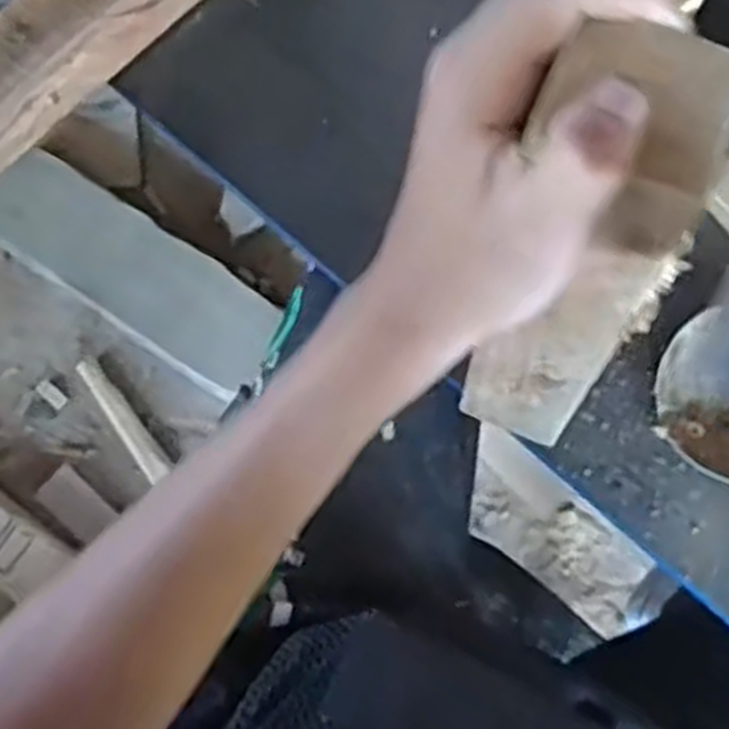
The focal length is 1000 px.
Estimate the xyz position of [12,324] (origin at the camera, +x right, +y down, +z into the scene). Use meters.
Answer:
(-0.430, -0.053, 1.265)

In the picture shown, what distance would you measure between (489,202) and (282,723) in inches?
9.75

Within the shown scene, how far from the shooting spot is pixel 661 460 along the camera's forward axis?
0.462 meters

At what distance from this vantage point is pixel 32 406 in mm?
1255

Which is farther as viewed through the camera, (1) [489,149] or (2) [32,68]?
(2) [32,68]

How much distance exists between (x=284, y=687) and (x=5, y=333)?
948 millimetres

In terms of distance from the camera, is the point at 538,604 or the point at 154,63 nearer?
the point at 154,63

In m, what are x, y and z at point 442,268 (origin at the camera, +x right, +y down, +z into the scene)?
(0.021, -0.026, 0.263)

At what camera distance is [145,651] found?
0.311 metres

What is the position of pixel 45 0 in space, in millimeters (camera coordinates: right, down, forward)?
(-164, -187, 507)

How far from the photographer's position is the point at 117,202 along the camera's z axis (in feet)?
4.207

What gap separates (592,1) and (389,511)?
1.009 ft

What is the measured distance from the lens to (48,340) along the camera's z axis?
126.2 cm

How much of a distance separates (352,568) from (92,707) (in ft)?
0.648

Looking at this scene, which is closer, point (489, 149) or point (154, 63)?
point (489, 149)

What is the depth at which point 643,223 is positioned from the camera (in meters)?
0.244

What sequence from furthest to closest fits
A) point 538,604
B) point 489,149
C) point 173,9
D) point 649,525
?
point 538,604
point 173,9
point 649,525
point 489,149

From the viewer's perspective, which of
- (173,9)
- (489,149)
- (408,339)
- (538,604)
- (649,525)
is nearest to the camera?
(489,149)

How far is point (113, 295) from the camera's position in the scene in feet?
4.236

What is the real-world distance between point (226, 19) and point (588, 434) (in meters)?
0.290

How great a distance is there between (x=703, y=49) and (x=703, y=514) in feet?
0.897

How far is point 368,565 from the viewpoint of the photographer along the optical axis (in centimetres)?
49.6

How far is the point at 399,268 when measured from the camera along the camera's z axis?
0.910 ft
